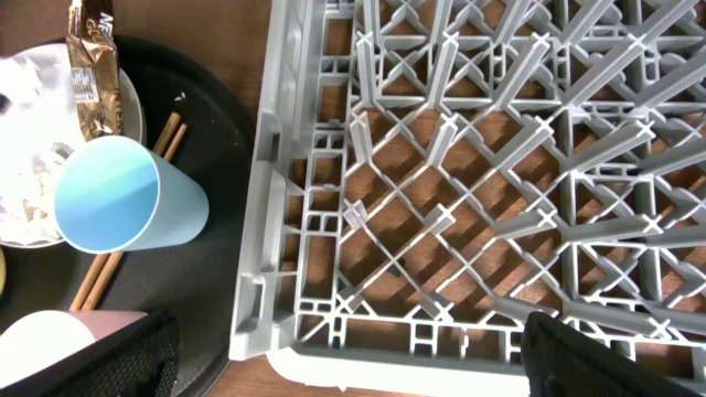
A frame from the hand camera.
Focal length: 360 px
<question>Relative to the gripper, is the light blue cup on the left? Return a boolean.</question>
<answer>True</answer>
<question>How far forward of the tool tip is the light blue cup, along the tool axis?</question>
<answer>18.2 centimetres.</answer>
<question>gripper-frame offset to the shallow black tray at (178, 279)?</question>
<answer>Left by 14.7 centimetres, down by 11.8 centimetres and forward by 17.3 centimetres.</answer>
